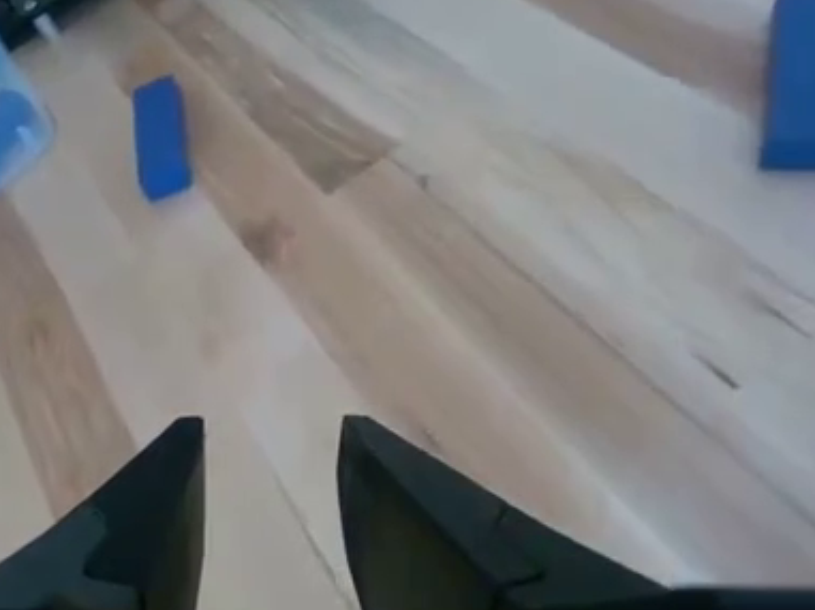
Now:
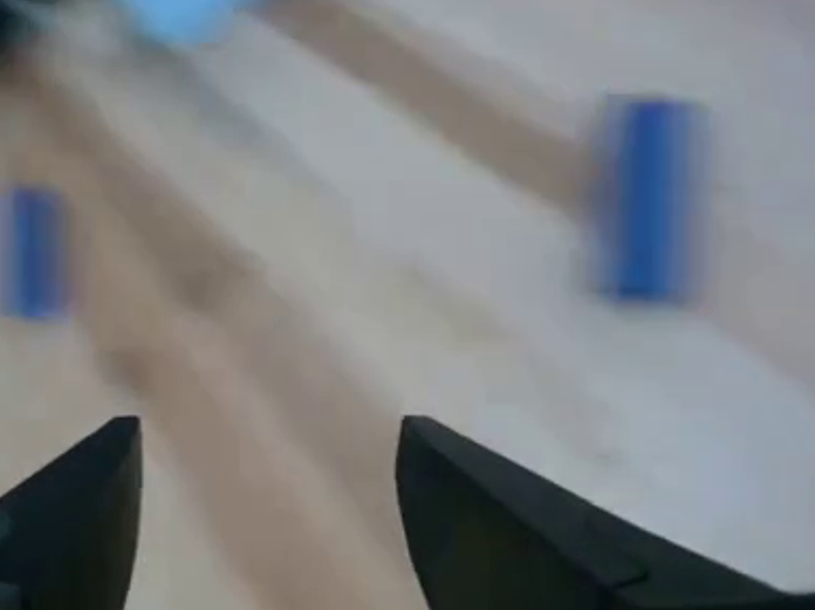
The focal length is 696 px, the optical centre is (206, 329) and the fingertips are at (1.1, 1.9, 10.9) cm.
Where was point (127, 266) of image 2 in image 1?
[258, 151]
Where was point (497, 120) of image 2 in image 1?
[662, 20]
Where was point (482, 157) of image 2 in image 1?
[646, 53]
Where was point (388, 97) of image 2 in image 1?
[540, 3]
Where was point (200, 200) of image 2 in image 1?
[336, 93]
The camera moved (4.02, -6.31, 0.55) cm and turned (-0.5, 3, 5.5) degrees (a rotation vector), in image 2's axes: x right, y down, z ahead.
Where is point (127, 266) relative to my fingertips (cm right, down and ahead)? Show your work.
Same point in image 1: (258, 151)
Lens distortion: small
With the camera's turn undone = (258, 151) rotated by (0.5, -3, -5.5) degrees = (204, 142)
Parallax in y = 142 − 266 = -124 px
Pixels from centre = 142 − 329 = -187 px
Depth = (focal length × move down − pixels from centre × move ahead) / parallax = (696 × (-6.31) − (-187) × 0.55) / (-124) = (-4391.76 − (-102.85)) / (-124) = -4288.91 / (-124) = 34.6 cm
Right of the camera = (x − centre x) × depth / focal length = (127 − 206) × 34.6 / 696 = -3.9 cm
Down from the camera = (y − centre y) × depth / focal length = (266 − 329) × 34.6 / 696 = -3.1 cm
From the fingertips = (right, down, depth) − fingertips = (-3.9, -3.1, 34.6) − (1.1, 1.9, 10.9) = (-5.0, -5.0, 23.7) cm
Between the fingers? no
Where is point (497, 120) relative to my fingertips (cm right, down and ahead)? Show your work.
Same point in image 1: (662, 20)
Lens distortion: small
With the camera's turn undone = (662, 20) rotated by (0.5, -3, -5.5) degrees = (583, -17)
Parallax in y = -17 − 120 = -137 px
Pixels from centre = -17 − 329 = -346 px
Depth = (focal length × move down − pixels from centre × move ahead) / parallax = (696 × (-6.31) − (-346) × 0.55) / (-137) = (-4391.76 − (-190.3)) / (-137) = -4201.46 / (-137) = 30.7 cm
Right of the camera = (x − centre x) × depth / focal length = (497 − 206) × 30.7 / 696 = 12.8 cm
Down from the camera = (y − centre y) × depth / focal length = (120 − 329) × 30.7 / 696 = -9.2 cm
From the fingertips = (right, down, depth) − fingertips = (12.8, -9.2, 30.7) − (1.1, 1.9, 10.9) = (11.7, -11.1, 19.8) cm
Between the fingers? no
